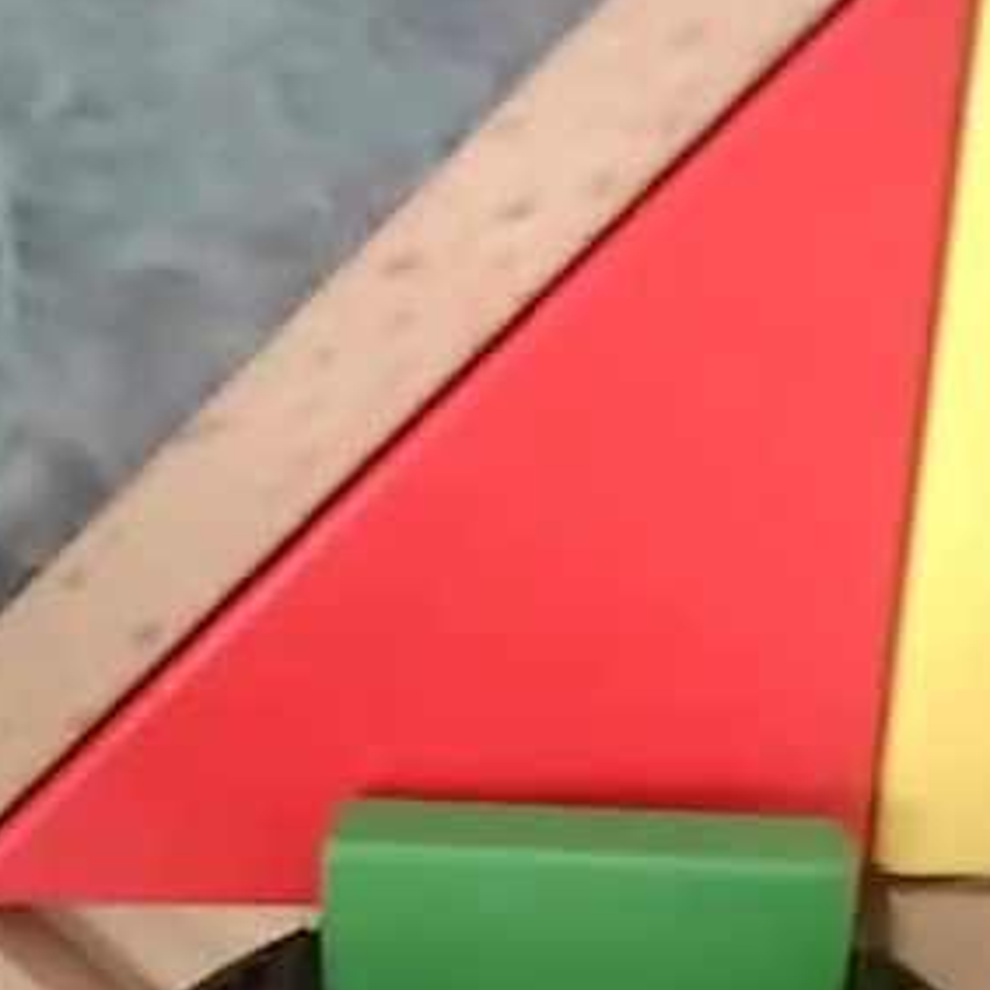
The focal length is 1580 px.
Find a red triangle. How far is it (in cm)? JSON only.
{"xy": [606, 585], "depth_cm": 11.8}
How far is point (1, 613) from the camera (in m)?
0.125
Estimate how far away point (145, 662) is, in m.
0.119
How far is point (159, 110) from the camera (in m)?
0.113
